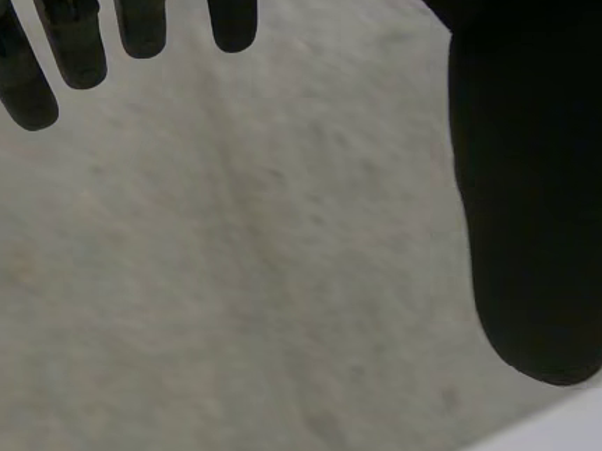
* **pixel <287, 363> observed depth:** 673 mm
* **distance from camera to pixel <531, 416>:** 773 mm
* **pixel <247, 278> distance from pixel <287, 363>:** 116 mm
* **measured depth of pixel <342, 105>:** 753 mm
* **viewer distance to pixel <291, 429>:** 661 mm
